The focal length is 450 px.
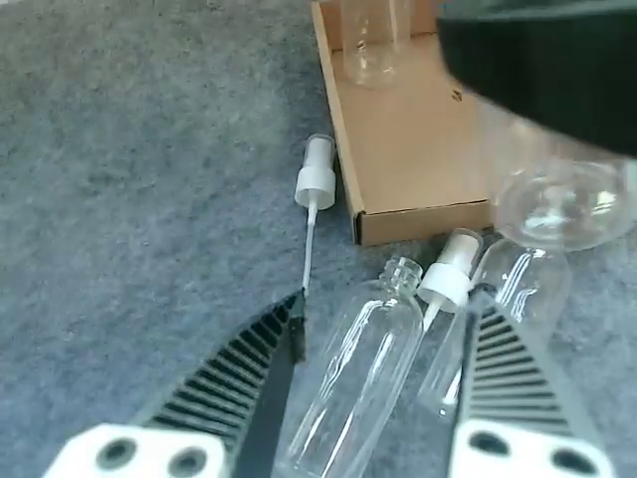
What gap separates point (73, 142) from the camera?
30.0cm

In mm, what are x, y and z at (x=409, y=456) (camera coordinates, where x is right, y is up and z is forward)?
(43, -101, 209)

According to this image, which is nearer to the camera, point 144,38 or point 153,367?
point 153,367

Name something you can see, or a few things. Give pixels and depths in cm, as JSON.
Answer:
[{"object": "capped bottle", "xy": [514, 283], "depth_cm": 23.7}, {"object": "uncapped bottle", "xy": [363, 378], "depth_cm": 22.4}]

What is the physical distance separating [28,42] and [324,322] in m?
0.313

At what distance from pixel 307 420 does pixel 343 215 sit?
0.367 feet

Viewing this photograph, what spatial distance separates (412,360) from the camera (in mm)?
226

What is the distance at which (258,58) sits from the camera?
314mm

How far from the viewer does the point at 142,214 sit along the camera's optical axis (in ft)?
0.895

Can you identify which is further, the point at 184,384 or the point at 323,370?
the point at 323,370

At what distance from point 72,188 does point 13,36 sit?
0.160 metres

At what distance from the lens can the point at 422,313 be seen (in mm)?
233

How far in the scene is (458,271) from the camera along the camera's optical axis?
22.4cm

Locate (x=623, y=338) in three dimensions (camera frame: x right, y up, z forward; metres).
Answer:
(0.151, -0.049, 0.222)

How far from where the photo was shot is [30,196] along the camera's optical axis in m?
0.286

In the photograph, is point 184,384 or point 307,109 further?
point 307,109

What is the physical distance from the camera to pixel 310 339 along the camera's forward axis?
0.771 ft

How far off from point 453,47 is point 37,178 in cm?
28.7
